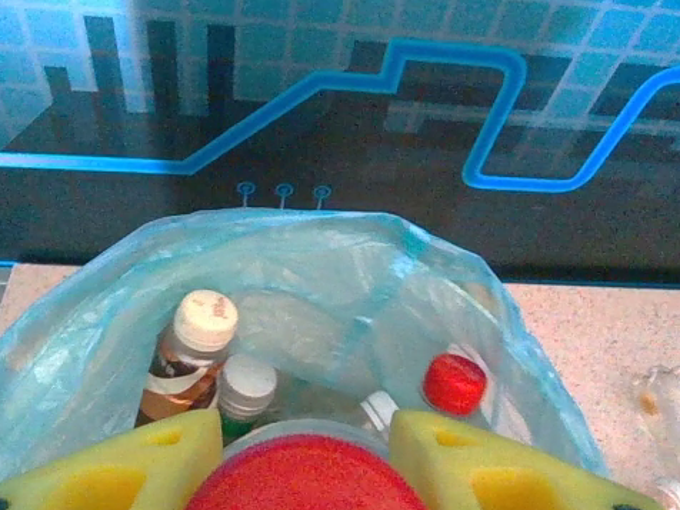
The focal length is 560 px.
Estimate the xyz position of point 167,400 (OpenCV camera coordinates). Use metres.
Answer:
(-0.092, 0.078, 0.292)

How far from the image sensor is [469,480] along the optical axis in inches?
2.79

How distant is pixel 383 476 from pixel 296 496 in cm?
1.1

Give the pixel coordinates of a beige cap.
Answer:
(202,322)

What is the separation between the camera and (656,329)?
67.2 centimetres

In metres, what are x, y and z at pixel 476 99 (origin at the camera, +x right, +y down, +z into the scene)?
(0.112, -0.129, 0.466)

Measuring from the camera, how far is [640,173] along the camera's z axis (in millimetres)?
560

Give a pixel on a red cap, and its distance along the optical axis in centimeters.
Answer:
(456, 383), 28.8 centimeters

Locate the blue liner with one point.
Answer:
(55, 355)

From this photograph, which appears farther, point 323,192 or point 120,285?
point 323,192

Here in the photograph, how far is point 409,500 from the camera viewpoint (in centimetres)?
6.4

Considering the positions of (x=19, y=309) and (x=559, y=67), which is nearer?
(x=559, y=67)

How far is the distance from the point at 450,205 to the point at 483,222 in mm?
50

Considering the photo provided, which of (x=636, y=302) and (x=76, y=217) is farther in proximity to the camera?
(x=636, y=302)

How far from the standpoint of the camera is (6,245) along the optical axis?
563 millimetres

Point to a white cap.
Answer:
(247,383)

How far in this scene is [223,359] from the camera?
0.316 meters

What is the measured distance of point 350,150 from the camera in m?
0.501

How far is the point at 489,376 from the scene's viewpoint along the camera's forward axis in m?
0.292

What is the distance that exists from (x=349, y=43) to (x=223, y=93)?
10.7 centimetres

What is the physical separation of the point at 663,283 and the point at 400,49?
0.514 meters
